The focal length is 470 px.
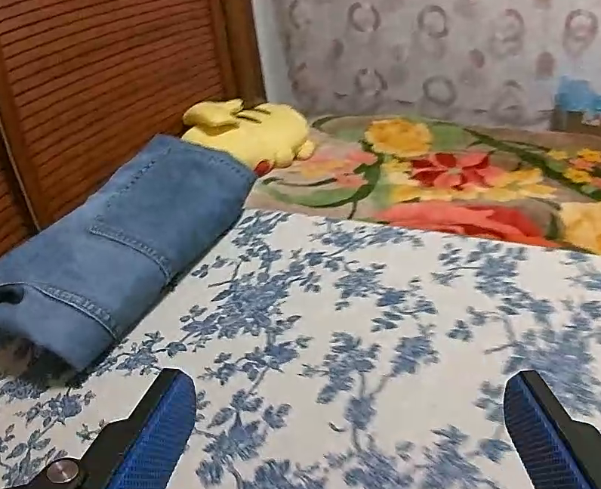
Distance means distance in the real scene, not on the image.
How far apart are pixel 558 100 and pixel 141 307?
184.4 cm

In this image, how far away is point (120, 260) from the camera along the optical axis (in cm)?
37.0

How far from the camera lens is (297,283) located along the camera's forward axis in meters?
0.381

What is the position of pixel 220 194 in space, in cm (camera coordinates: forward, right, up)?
(45.1, -7.8, 4.8)

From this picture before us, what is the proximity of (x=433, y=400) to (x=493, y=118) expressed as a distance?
6.291 ft

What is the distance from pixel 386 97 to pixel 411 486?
207.3 centimetres

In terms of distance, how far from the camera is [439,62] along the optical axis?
6.154 feet

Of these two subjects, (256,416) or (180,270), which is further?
(180,270)

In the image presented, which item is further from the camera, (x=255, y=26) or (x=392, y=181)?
(x=255, y=26)

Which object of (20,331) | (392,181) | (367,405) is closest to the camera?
(367,405)

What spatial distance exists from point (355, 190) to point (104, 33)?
2.253 feet

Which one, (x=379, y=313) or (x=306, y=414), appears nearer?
(x=306, y=414)

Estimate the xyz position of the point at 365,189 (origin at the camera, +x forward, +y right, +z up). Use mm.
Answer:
(1095, 153, 130)

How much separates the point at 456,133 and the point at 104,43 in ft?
3.228

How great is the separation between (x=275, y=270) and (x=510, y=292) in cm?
19.3

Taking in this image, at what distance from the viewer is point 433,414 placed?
254mm

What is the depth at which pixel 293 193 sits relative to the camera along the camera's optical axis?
106.0 centimetres

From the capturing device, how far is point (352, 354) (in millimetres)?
306

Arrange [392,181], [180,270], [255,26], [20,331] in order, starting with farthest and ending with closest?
1. [255,26]
2. [392,181]
3. [180,270]
4. [20,331]

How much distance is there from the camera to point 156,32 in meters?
1.023

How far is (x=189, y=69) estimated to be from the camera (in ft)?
3.757

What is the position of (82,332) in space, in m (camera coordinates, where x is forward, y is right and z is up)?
(0.309, -0.159, -0.062)

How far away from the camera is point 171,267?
38.7cm
